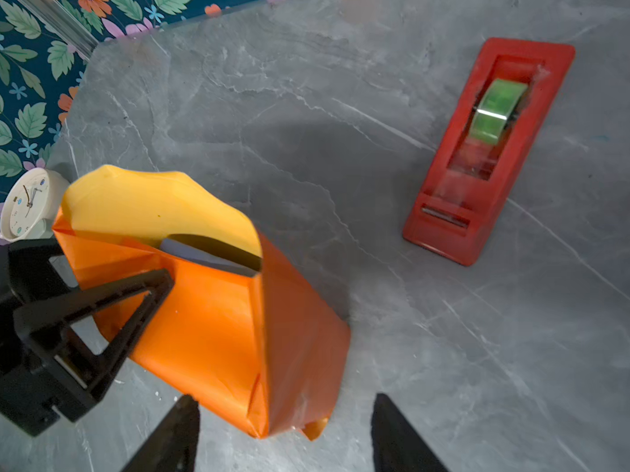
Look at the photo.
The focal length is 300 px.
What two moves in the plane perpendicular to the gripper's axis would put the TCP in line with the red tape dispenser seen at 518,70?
17.5 cm right, 9.3 cm up.

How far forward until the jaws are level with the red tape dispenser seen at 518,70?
Approx. 18.6 cm.

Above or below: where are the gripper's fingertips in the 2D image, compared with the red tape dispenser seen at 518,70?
Below.

